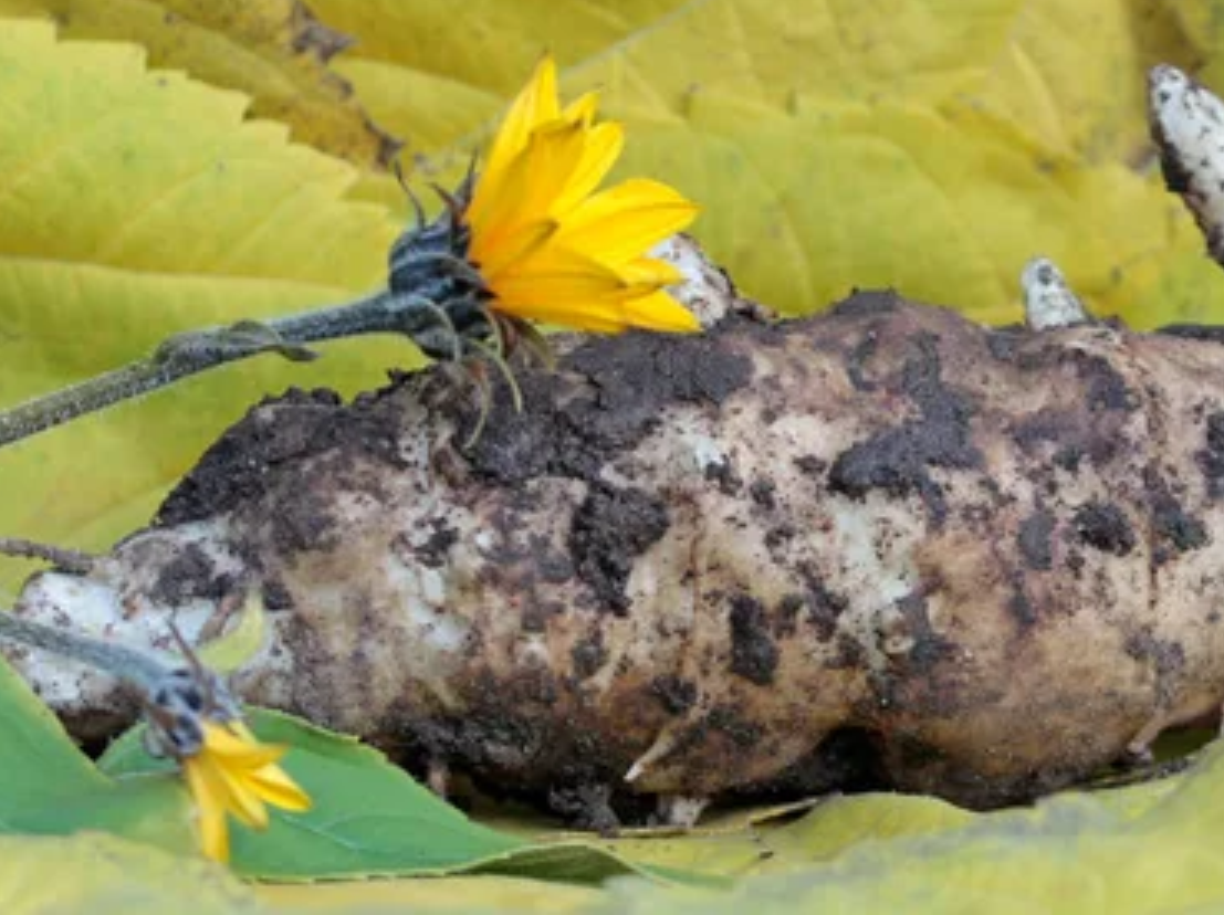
The sunflower-like flower at (552,227) has a width of 1.0 in.
Measured in 3D, the distance from the sunflower-like flower at (552,227) to the green leaf at (366,817) is 2.2 in.
The yellow petal at (525,180) is at a depth of 11.3 in.
